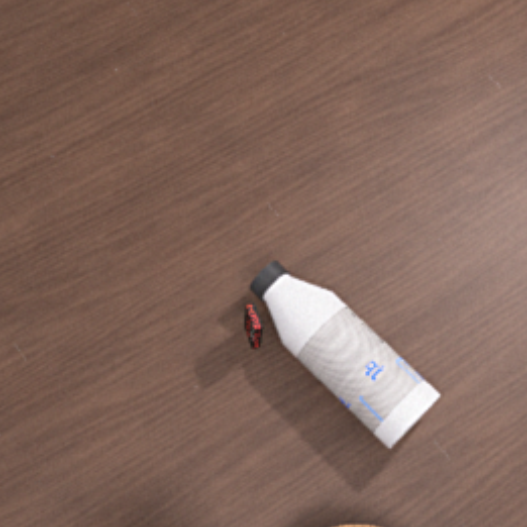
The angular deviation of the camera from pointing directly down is 21 degrees.
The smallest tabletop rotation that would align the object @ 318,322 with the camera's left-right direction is 46 degrees.
